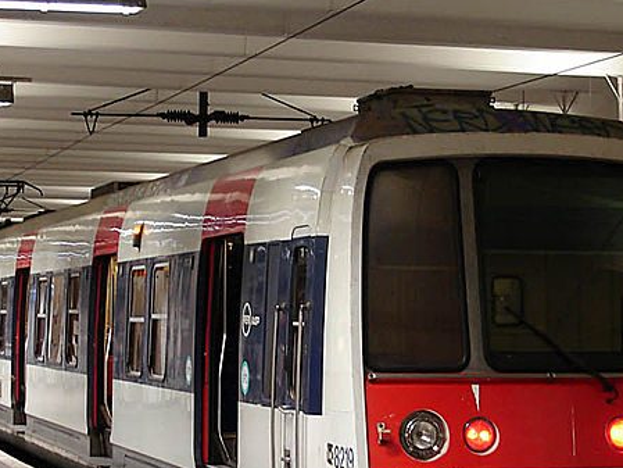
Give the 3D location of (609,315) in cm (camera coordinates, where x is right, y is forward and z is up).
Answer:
(164, 947, -45)

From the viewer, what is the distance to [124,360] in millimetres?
14550

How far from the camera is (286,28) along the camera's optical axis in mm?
18872

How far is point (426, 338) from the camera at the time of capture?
917 centimetres

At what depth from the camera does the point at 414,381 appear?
9.00m

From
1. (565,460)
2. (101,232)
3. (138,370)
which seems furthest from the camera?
(101,232)

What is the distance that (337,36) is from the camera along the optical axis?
19.0 meters

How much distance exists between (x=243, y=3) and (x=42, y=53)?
172 inches

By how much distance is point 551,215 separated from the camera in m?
9.52

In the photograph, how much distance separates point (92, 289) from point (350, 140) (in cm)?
751

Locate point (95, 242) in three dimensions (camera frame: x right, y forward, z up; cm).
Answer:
(-211, 1680, -8)

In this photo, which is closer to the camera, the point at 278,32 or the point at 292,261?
the point at 292,261

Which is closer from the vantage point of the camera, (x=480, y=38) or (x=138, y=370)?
(x=138, y=370)

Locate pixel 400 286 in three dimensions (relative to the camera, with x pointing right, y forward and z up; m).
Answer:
(0.47, 9.20, -0.28)

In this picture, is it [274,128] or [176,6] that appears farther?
[274,128]

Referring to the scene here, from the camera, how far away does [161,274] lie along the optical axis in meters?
13.6

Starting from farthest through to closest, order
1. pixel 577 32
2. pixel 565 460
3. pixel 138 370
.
pixel 577 32 → pixel 138 370 → pixel 565 460

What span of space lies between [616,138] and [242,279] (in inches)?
104

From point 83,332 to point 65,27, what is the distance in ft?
14.9

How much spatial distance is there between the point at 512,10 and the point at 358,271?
1000cm

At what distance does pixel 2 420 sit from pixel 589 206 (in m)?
13.6

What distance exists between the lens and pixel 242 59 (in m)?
21.2

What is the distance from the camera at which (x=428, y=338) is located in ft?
30.1
